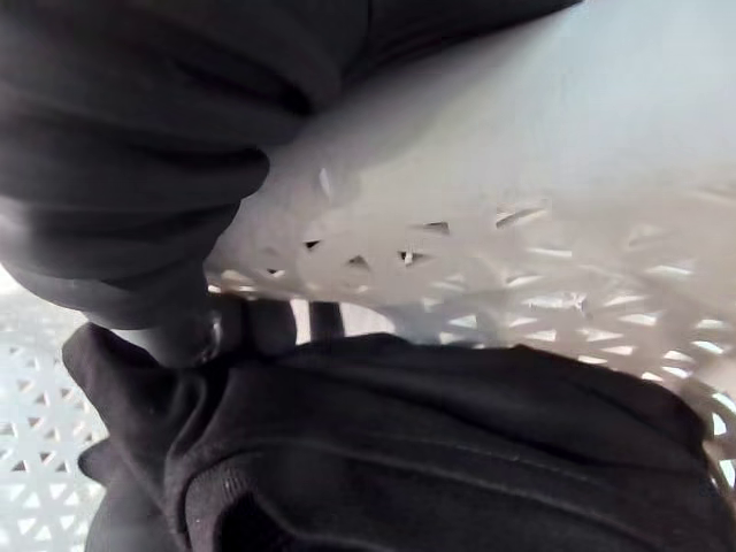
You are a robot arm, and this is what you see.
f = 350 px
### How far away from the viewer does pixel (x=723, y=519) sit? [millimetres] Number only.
85

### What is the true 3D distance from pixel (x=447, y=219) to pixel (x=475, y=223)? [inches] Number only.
0.2

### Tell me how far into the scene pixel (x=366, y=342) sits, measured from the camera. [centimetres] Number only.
10.2

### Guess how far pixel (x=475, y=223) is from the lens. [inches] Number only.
2.6

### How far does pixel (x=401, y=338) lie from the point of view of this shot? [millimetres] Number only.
102

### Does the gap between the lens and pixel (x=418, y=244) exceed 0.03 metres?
yes

